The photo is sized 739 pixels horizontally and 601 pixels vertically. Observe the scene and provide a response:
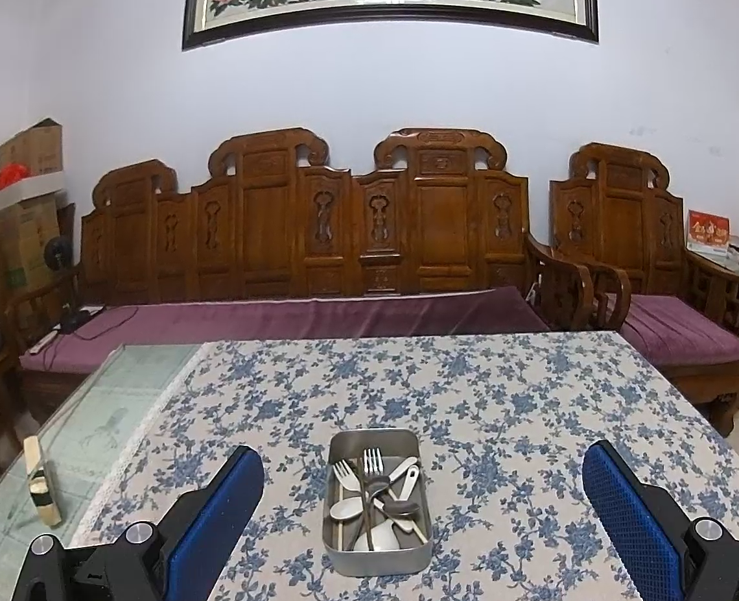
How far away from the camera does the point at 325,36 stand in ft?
4.550

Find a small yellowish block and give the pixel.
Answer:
(43, 481)

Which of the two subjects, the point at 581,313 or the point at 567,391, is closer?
the point at 567,391

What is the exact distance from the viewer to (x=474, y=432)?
1.989ft

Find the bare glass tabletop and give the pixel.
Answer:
(94, 432)

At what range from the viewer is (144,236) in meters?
1.626

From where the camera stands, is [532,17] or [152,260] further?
[152,260]

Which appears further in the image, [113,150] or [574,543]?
[113,150]

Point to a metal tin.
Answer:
(377, 563)

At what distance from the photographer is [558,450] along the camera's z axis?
1.774 feet

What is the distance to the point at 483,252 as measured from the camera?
1530 mm

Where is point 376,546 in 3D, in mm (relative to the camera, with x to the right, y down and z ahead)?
(0, 279, 395)

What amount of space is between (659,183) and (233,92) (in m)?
1.926

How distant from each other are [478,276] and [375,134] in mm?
708

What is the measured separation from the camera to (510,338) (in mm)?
908

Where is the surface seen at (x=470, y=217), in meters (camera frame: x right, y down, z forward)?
(0.394, -0.332, 1.522)

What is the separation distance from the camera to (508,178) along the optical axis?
1489 millimetres

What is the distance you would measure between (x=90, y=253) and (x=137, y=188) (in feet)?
1.392

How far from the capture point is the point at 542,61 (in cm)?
134.2

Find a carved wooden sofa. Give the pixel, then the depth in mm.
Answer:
[308,256], 1581 mm

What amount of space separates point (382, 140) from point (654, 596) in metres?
1.628
